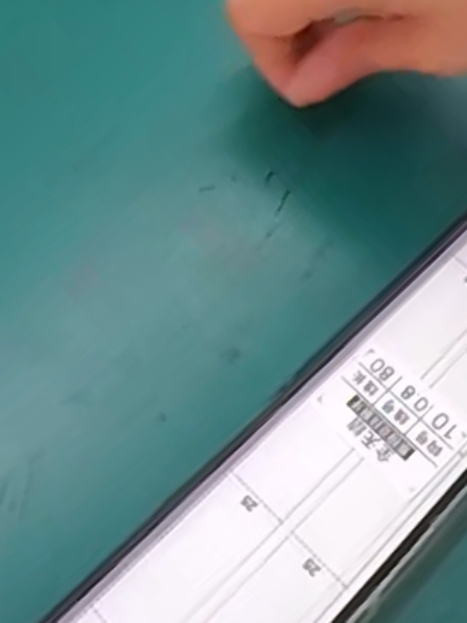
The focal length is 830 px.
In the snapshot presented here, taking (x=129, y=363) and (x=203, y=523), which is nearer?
(x=203, y=523)

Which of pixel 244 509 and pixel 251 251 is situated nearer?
pixel 244 509

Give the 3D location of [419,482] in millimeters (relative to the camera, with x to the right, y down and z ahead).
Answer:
(52, 48, 232)

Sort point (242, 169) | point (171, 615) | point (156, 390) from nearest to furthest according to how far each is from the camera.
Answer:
point (171, 615) < point (156, 390) < point (242, 169)

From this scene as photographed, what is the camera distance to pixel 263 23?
26.1 centimetres

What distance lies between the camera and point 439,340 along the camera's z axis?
25.1 cm

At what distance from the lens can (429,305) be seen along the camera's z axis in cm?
25.7

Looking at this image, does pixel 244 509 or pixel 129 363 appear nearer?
pixel 244 509

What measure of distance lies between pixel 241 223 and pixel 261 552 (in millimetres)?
106

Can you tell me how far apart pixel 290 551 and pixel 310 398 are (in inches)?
1.70

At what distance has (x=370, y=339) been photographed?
0.251 meters

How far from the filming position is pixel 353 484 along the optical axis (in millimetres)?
231

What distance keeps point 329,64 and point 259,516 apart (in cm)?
15.0

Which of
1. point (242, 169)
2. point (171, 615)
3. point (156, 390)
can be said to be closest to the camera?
point (171, 615)

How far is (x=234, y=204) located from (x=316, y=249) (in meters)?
0.032

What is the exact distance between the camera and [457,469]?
0.234 m

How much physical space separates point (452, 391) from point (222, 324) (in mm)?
72

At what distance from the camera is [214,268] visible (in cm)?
26.7

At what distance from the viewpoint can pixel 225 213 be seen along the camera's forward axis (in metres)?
0.277

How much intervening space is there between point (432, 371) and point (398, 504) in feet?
0.136

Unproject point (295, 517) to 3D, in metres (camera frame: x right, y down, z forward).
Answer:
(0.017, 0.056, 0.228)

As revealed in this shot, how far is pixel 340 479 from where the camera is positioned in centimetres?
23.2

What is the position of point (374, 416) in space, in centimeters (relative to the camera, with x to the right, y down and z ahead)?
(4.1, 3.1, 24.0)
